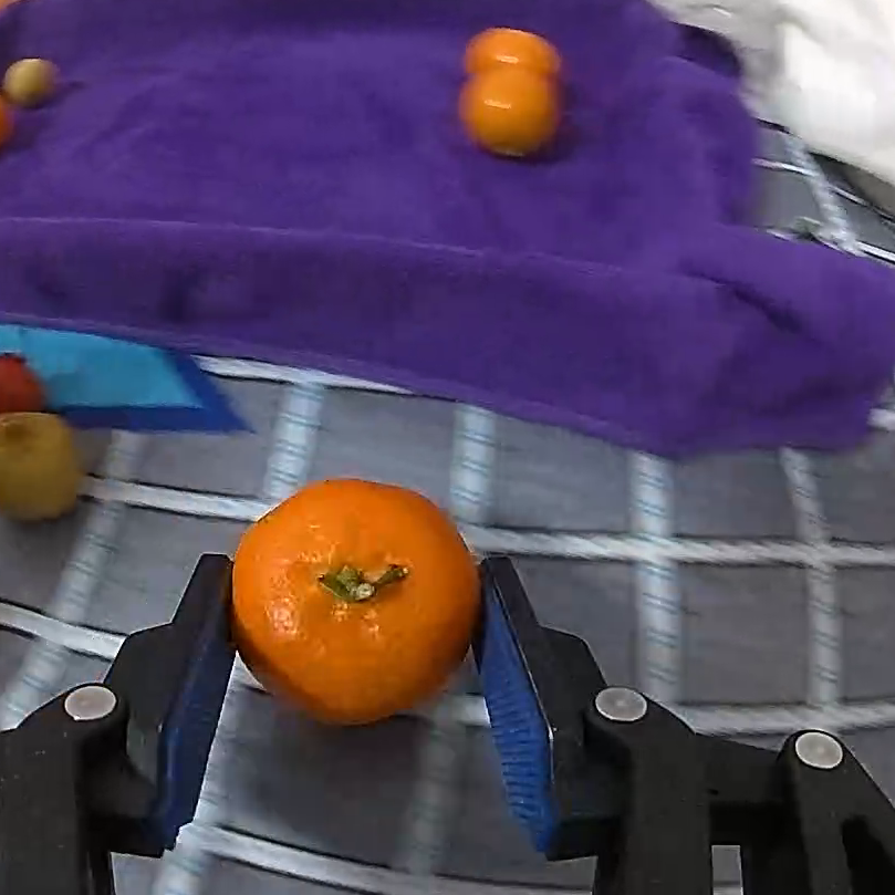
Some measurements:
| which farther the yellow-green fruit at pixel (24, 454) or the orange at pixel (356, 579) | The yellow-green fruit. |
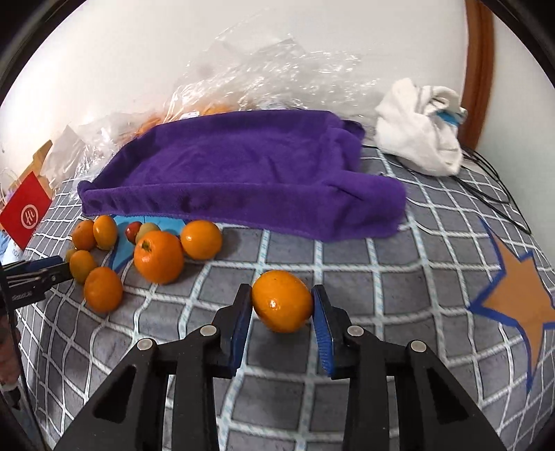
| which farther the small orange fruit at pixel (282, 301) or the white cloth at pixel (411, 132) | The white cloth. |
